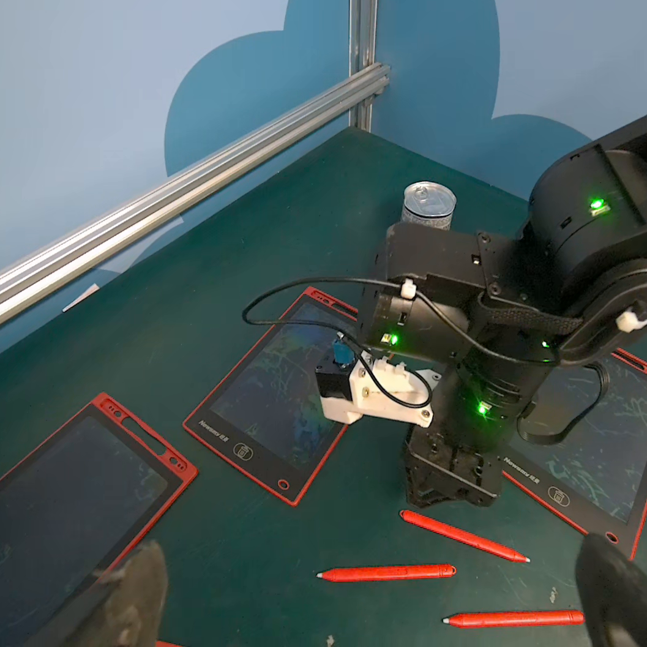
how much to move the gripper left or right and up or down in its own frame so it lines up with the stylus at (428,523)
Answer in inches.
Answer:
right: 2.1, then down: 9.3
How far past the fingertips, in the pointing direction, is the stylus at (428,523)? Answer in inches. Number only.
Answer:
7.4
